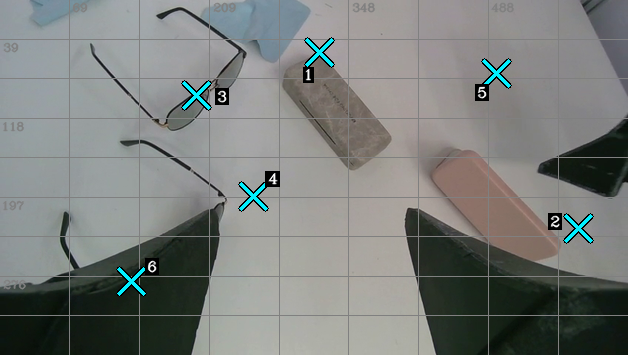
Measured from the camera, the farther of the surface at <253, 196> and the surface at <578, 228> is the surface at <578, 228>.
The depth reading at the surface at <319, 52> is 48.3 centimetres.
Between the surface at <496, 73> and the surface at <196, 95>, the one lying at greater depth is the surface at <496, 73>.
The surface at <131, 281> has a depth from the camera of 7.8 centimetres.
